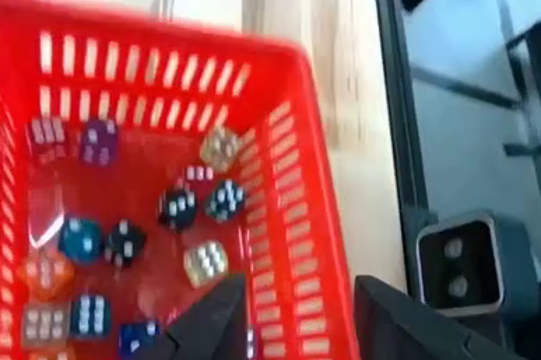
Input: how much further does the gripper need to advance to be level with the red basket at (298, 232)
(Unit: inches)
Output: 2.4
